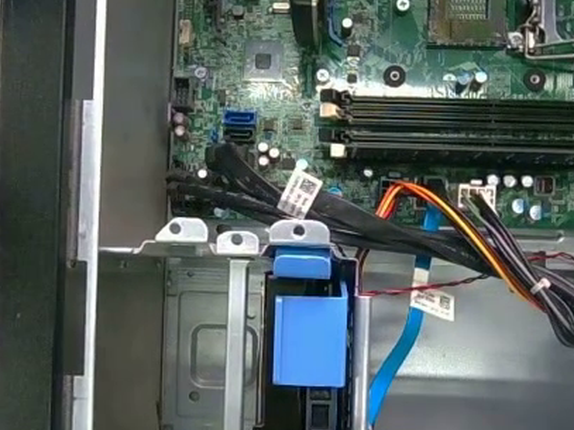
From the viewpoint of this photo, the spot at 444,346 is 0.314m away.
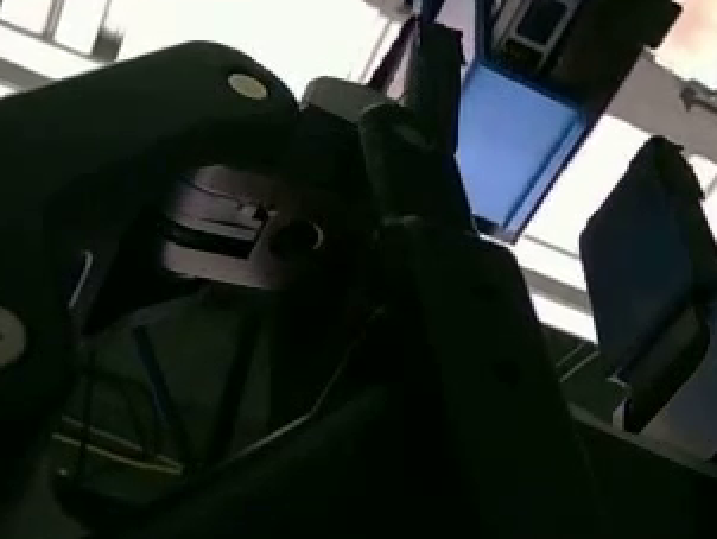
From the viewpoint of this photo, the spot at 212,207 is 0.107m away.
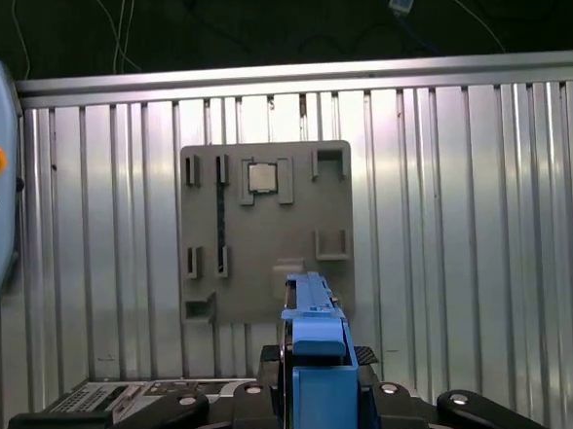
From the viewpoint of this photo, the grey fixture tray at pixel 266,230 is 0.469m away.
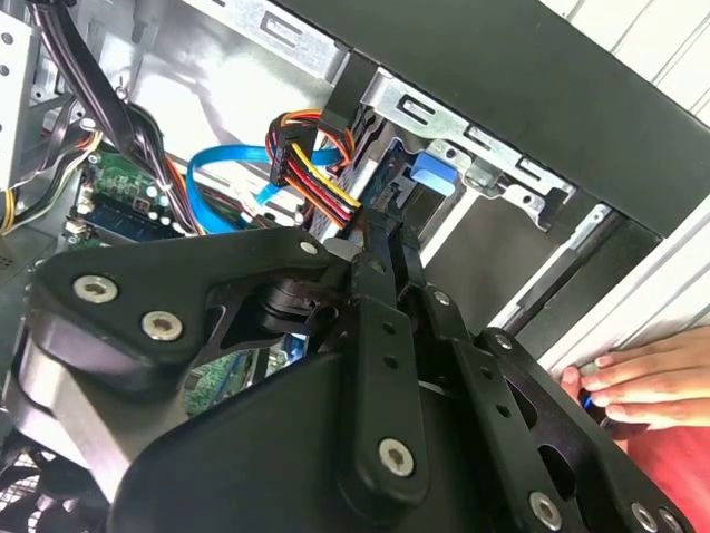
From the viewpoint of this photo, the case wall at pixel 623,122 is 0.139m away.
